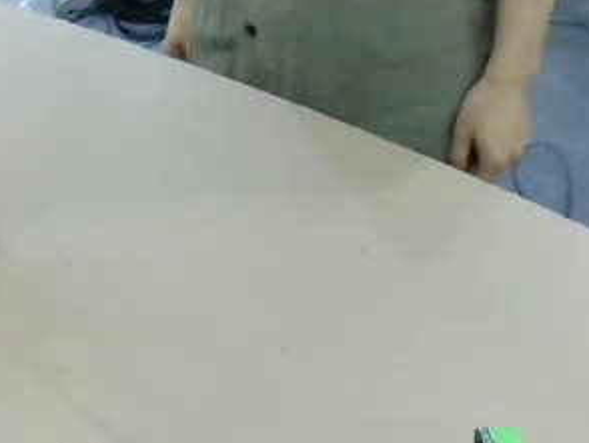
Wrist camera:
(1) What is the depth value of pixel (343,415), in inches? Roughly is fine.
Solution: 15
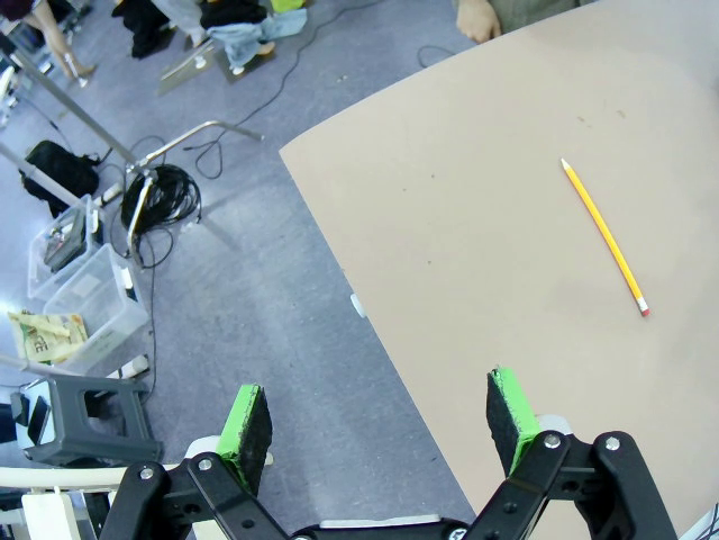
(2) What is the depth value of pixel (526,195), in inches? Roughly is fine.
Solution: 15
